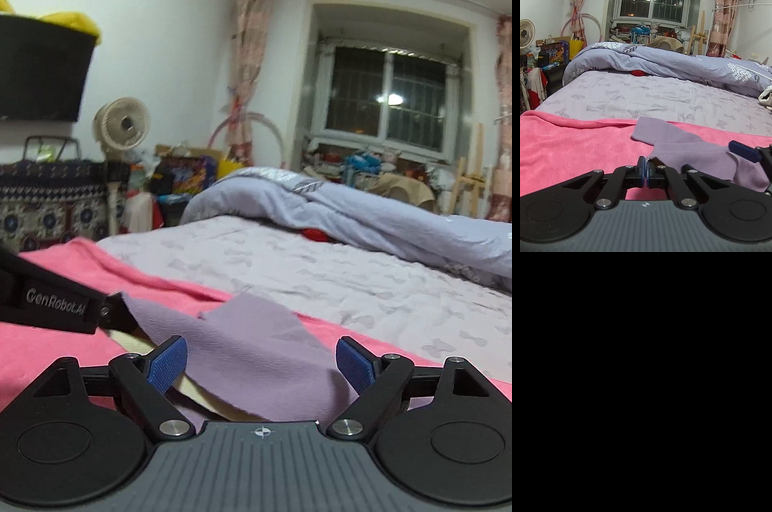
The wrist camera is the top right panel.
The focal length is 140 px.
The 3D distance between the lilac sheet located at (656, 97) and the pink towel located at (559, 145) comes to 37 centimetres.
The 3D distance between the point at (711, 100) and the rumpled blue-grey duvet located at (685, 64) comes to 31 centimetres.
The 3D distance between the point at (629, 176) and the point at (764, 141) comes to 49 centimetres.
